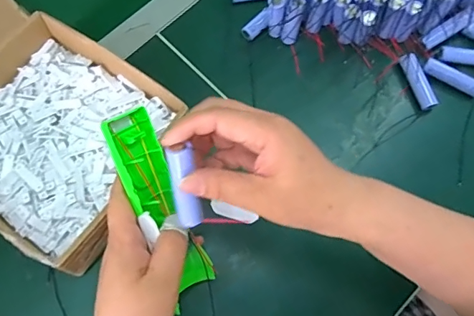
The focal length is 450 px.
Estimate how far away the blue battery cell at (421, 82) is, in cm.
50.6
